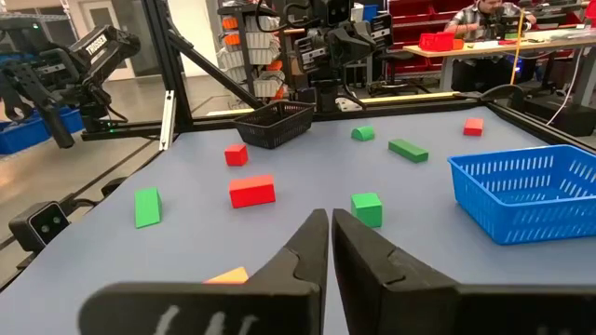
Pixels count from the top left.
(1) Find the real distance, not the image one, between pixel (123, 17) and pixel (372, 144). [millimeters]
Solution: About 4498mm.
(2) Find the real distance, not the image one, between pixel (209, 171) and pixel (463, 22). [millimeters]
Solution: About 2701mm.
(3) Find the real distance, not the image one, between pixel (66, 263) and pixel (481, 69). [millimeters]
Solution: About 3244mm.
